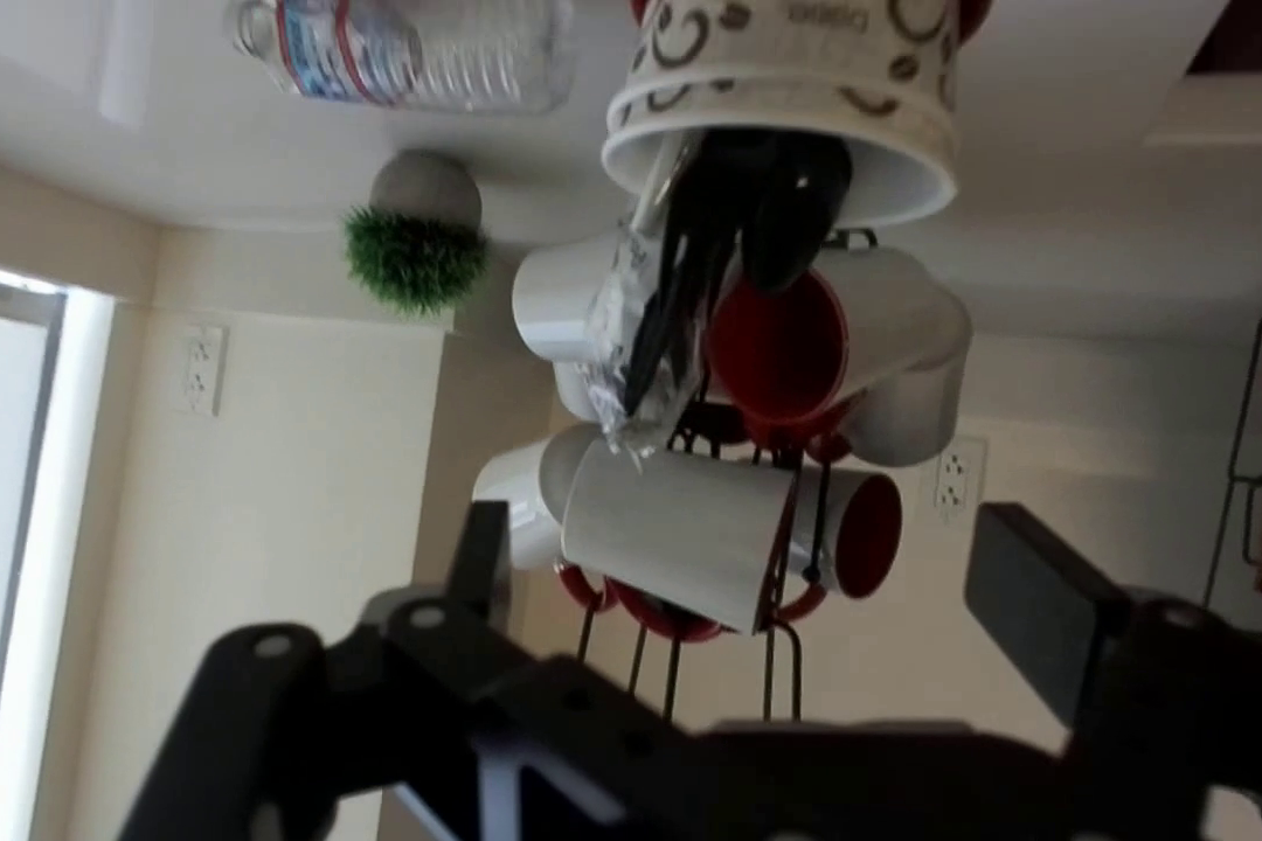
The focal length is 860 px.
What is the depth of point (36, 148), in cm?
81.9
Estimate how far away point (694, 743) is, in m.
0.08
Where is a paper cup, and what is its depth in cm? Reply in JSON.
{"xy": [792, 70], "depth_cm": 17.7}
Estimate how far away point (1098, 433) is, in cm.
97.9
